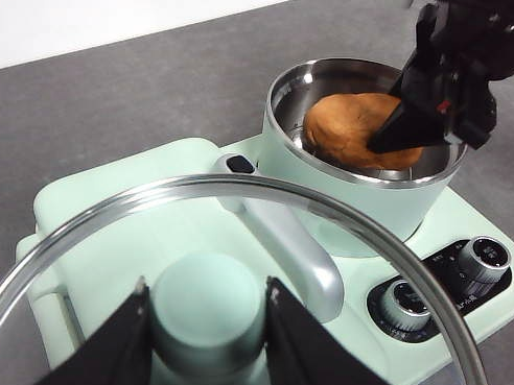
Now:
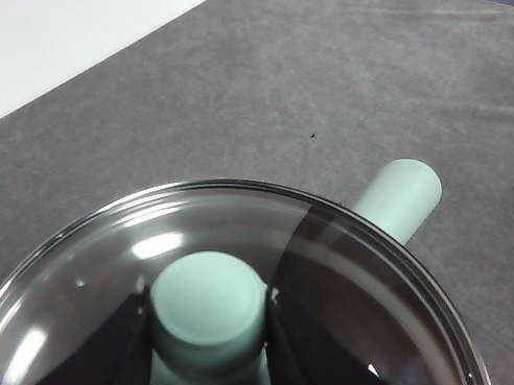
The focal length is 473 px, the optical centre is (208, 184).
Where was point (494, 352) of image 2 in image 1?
[491, 216]
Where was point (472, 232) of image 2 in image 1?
[509, 164]
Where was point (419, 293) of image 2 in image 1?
moved
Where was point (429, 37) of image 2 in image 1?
out of view
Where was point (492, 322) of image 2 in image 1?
[497, 205]
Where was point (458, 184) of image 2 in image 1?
[513, 139]
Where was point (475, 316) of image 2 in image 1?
[488, 199]
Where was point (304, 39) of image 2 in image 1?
hidden
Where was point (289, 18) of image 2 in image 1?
hidden
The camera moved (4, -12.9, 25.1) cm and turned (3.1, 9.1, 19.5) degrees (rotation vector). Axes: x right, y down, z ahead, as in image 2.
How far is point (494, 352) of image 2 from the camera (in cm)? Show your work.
In image 1: (491, 216)
Lens distortion: small
Corrected for the turn = (491, 216) rotated by (-3.1, -9.1, -19.5) degrees = (397, 161)
Parallax in y = 161 - 352 = -191 px
Pixels from centre = 161 - 184 = -23 px
Depth = (focal length * move down - pixels from centre * move ahead) / parallax = (473 * (-12.9) - (-23) * 25.1) / (-191) = (-6101.7 - (-577.3)) / (-191) = -5524.4 / (-191) = 28.9 cm
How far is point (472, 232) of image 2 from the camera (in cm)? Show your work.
In image 1: (509, 164)
Lens distortion: small
Corrected for the turn = (509, 164) rotated by (-3.1, -9.1, -19.5) degrees = (395, 111)
Parallax in y = 111 - 232 = -121 px
Pixels from centre = 111 - 184 = -73 px
Depth = (focal length * move down - pixels from centre * move ahead) / parallax = (473 * (-12.9) - (-73) * 25.1) / (-121) = (-6101.7 - (-1832.3)) / (-121) = -4269.4 / (-121) = 35.3 cm
